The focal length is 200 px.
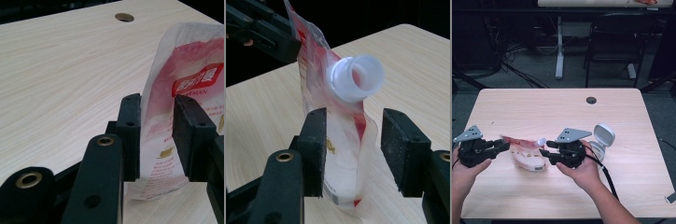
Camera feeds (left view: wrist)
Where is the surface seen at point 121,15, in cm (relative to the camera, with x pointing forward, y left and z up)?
(52.0, -2.6, 24.7)

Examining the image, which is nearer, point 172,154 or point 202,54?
point 202,54

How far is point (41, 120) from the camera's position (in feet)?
0.96

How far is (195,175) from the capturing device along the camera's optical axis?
0.08m

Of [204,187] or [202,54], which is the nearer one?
[202,54]

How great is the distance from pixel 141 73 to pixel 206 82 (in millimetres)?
282

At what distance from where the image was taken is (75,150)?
0.26 metres

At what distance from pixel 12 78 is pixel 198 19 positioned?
498 millimetres

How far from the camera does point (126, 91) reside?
34.0 centimetres

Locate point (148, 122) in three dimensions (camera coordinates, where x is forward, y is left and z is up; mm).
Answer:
(98, -18, -5)

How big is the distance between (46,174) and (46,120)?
0.24 metres

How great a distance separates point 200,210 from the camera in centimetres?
21.9

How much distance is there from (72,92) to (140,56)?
0.539 feet

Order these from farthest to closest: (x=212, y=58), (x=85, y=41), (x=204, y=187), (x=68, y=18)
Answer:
1. (x=68, y=18)
2. (x=85, y=41)
3. (x=204, y=187)
4. (x=212, y=58)

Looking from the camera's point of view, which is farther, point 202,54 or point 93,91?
point 93,91

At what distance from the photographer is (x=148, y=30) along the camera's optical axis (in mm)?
482

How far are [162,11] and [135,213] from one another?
0.54m

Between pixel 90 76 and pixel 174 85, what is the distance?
27.8cm

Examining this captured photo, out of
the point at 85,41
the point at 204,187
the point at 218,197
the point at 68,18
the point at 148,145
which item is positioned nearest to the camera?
the point at 218,197

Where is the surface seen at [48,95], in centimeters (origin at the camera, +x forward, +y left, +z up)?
(32.3, 9.4, 2.5)

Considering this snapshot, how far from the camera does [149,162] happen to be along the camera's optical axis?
0.13 m

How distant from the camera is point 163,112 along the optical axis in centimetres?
9.8

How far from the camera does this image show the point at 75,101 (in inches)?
12.54
